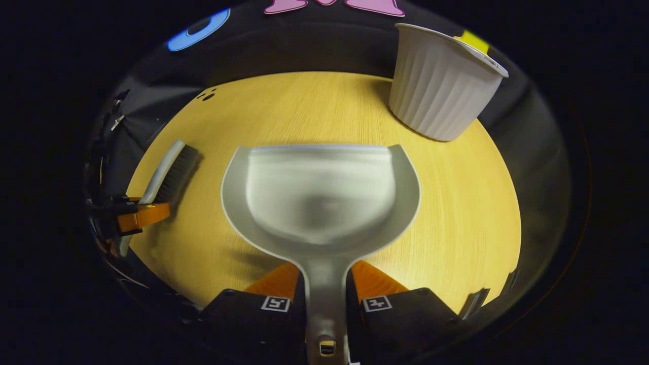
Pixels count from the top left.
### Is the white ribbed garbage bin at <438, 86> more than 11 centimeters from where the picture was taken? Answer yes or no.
Yes

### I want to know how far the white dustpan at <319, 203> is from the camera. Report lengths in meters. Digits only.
0.176

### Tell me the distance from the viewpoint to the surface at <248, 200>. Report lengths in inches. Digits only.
6.8

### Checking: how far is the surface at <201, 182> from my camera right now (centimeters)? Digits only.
22.6

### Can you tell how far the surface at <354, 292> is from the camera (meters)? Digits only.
0.081

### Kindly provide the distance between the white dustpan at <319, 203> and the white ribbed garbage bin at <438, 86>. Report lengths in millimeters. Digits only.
270

